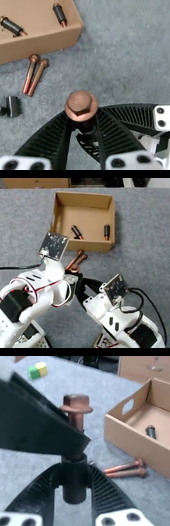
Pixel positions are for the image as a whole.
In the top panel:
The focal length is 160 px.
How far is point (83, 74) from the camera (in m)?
0.329
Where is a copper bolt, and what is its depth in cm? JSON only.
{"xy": [81, 105], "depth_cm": 11.1}
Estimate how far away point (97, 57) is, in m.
0.351
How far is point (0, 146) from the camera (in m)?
0.251
